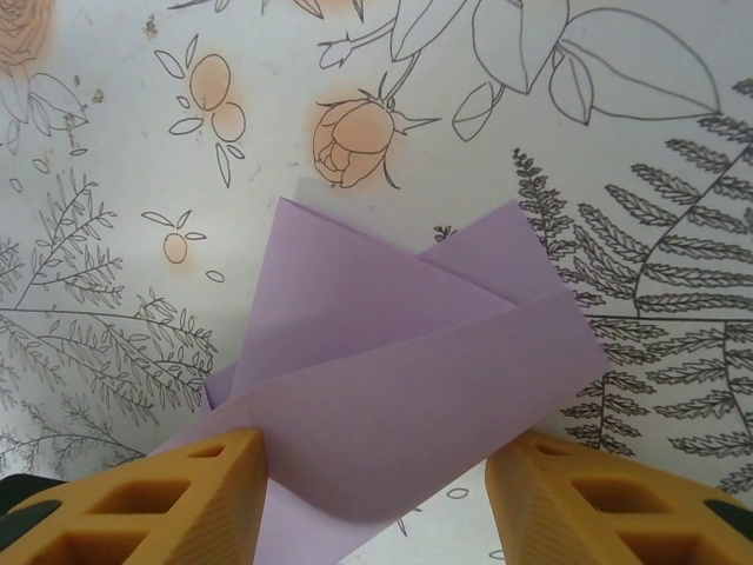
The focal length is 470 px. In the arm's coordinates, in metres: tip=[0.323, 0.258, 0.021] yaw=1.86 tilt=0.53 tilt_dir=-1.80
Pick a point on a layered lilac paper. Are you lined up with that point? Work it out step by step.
Layered lilac paper: at (391, 367)
Spot straight below the gripper: (380, 450)
Offset right in the image ≈ 0.005 m
Offset up in the image ≈ 0.020 m
Image right, in the arm's axes = (cos(yaw), sin(yaw)) = (cos(1.86), sin(1.86)) = (-0.285, 0.958)
Image up, in the arm's axes = (-sin(yaw), cos(yaw)) = (-0.958, -0.285)
Move = offset right × image right + offset up × image up = 0.005 × (-0.285, 0.958) + 0.020 × (-0.958, -0.285) = (-0.021, -0.001) m
Goal = tip + move = (0.323, 0.258) + (-0.021, -0.001) = (0.302, 0.257) m
Distance to move = √((-0.021)² + (-0.001)²) = 0.021 m
Lined up (within 0.02 m)? 0.021 ≥ 0.02, so no
